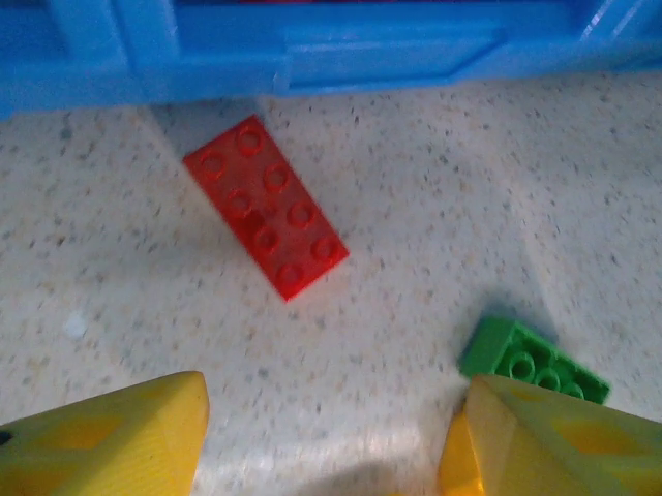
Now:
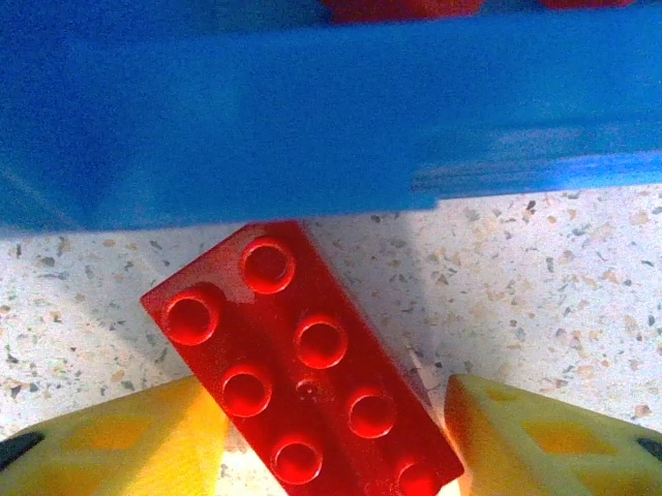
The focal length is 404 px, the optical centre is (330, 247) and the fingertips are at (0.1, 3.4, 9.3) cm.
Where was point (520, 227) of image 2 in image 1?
[353, 131]
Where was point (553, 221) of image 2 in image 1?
[369, 128]
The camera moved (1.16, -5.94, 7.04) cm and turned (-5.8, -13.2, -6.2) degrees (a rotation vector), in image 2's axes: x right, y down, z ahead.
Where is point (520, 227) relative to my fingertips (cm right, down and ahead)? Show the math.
Match in image 1: (353, 131)
Lens distortion: small
Without the rotation = (353, 131) rotated by (5.8, 13.2, 6.2) degrees = (468, 87)
Disparity in y = 87 - 227 = -140 px
Pixels from centre = 87 - 247 = -160 px
Depth = (focal length * move down - pixels from centre * move ahead) / disparity = (404 * (-5.94) - (-160) * 7.04) / (-140) = (-2399.76 - (-1126.4)) / (-140) = -1273.36 / (-140) = 9.1 cm
Right of the camera = (x - centre x) * depth / focal length = (520 - 330) * 9.1 / 404 = 4.3 cm
Down from the camera = (y - centre y) * depth / focal length = (227 - 247) * 9.1 / 404 = -0.5 cm
Offset = (right, down, depth) - fingertips = (4.3, -0.5, 9.1) - (0.1, 3.4, 9.3) = (4.2, -3.9, -0.2) cm
Would the fingertips close on that exact spot? no
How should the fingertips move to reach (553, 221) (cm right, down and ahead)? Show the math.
Match in image 1: (369, 128)
Lens distortion: small
Without the rotation = (369, 128) rotated by (5.8, 13.2, 6.2) degrees = (487, 85)
Disparity in y = 85 - 221 = -136 px
Pixels from centre = 85 - 247 = -162 px
Depth = (focal length * move down - pixels from centre * move ahead) / disparity = (404 * (-5.94) - (-162) * 7.04) / (-136) = (-2399.76 - (-1140.48)) / (-136) = -1259.28 / (-136) = 9.3 cm
Right of the camera = (x - centre x) * depth / focal length = (553 - 330) * 9.3 / 404 = 5.1 cm
Down from the camera = (y - centre y) * depth / focal length = (221 - 247) * 9.3 / 404 = -0.6 cm
Offset = (right, down, depth) - fingertips = (5.1, -0.6, 9.3) - (0.1, 3.4, 9.3) = (5.0, -4.0, 0.0) cm
Would the fingertips close on that exact spot? no
